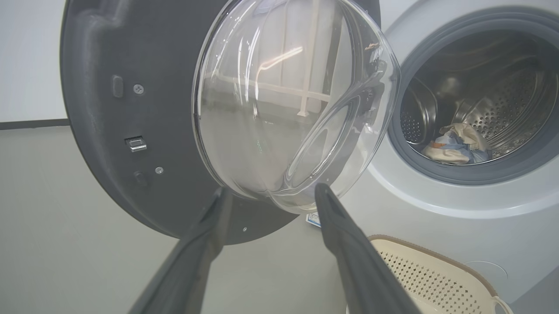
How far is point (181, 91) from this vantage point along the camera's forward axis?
0.179m

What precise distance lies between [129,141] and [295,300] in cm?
49.8

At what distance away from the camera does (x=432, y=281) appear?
47.7cm

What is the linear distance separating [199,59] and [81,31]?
3.08 inches

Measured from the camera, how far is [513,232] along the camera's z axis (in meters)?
0.410

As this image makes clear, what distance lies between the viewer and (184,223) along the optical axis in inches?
9.04

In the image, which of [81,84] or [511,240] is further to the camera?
[511,240]

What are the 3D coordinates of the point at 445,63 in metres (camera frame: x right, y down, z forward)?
(0.459, -0.251, 0.569)

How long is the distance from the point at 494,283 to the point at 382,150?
40.8 centimetres

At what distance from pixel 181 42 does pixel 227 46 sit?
0.035 meters

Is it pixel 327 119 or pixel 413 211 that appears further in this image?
pixel 413 211

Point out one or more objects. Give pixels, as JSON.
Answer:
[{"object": "glass bowl", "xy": [284, 114]}]

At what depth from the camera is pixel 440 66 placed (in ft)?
1.900

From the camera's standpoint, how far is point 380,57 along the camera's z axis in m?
0.234

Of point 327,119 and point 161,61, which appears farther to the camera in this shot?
point 327,119

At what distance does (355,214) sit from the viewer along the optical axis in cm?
57.6

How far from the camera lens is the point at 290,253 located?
0.600m

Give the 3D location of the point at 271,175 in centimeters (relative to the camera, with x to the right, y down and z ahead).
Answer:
(-0.8, 2.3, 22.1)
